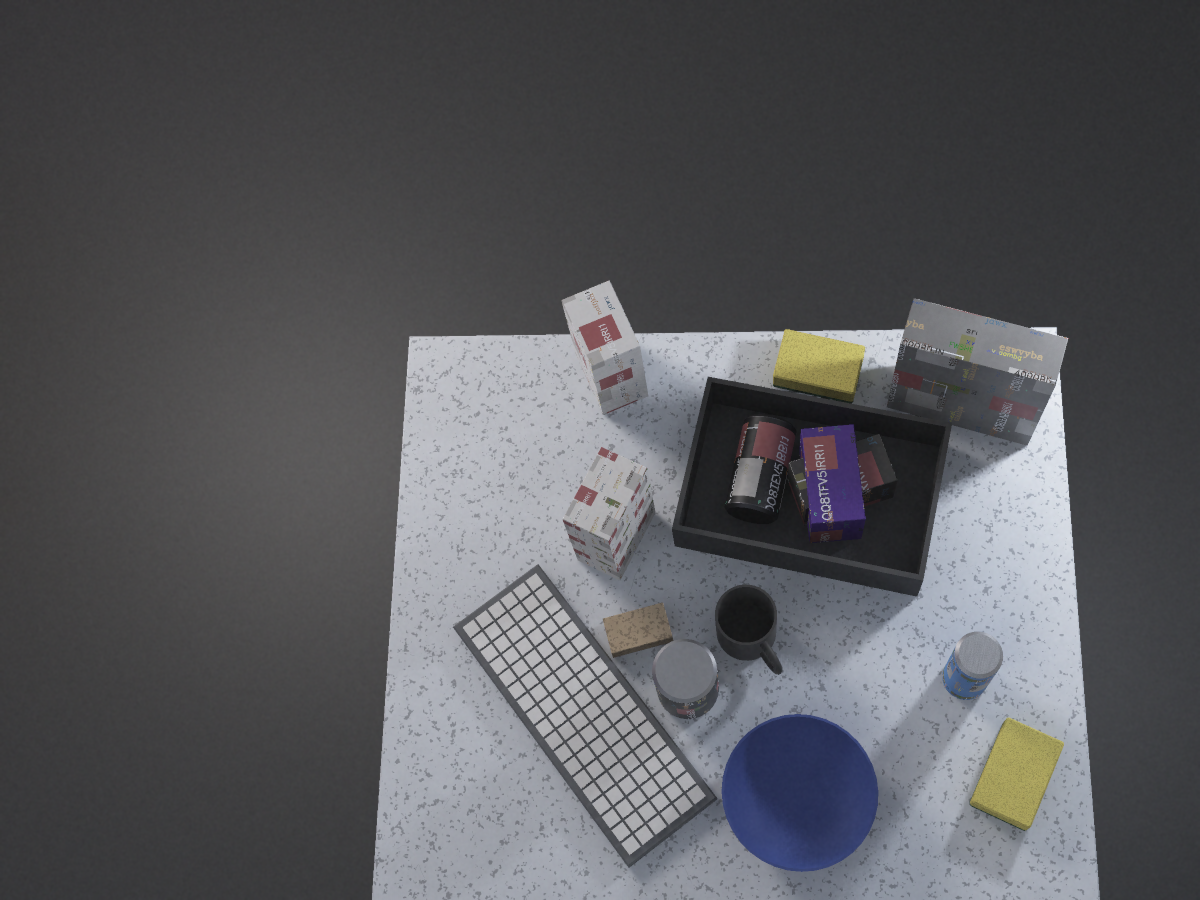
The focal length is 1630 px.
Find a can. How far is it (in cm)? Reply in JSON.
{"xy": [686, 678], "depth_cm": 184.9}
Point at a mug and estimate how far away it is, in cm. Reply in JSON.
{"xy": [748, 625], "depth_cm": 197.1}
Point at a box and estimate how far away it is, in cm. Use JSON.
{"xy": [832, 483], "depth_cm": 193.5}
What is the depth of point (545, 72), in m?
3.23
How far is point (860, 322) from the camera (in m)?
2.99
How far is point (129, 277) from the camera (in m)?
3.15
